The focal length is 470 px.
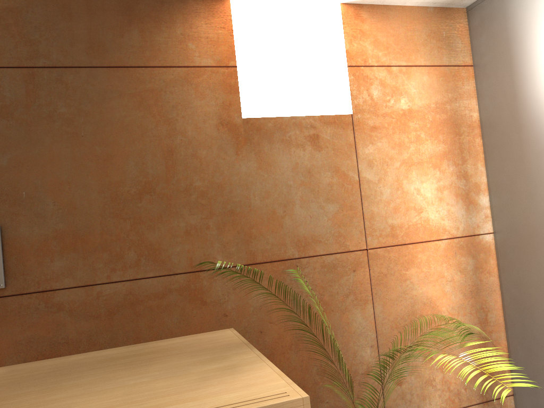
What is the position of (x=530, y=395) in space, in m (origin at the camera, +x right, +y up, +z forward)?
(1.39, -1.03, 2.53)

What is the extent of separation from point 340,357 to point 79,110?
1.62 meters

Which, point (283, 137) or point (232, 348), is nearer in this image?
point (232, 348)

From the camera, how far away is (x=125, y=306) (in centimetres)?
210

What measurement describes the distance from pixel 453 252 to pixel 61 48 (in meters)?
2.22

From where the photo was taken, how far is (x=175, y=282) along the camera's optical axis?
217 centimetres

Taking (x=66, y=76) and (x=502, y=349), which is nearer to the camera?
(x=66, y=76)

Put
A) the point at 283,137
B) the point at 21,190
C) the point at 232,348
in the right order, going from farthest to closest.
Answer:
the point at 283,137
the point at 21,190
the point at 232,348

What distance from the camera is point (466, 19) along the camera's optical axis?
8.99 ft

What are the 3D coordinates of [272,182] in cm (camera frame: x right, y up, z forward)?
(0, 11, 233)

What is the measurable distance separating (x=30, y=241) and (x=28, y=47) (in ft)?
2.78

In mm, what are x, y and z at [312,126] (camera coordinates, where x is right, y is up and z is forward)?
(208, 399, 2415)

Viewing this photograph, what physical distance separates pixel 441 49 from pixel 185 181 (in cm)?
164

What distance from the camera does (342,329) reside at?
2387 mm

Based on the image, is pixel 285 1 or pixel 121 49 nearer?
pixel 121 49

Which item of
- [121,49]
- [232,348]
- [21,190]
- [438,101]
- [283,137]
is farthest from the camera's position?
[438,101]

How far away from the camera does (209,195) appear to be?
224 centimetres

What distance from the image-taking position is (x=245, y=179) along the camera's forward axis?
2294 millimetres

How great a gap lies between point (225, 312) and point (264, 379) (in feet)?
2.64

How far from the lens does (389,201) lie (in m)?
2.51

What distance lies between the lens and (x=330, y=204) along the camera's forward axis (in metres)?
2.41

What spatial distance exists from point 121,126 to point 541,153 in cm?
203

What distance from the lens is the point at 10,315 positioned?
1966mm
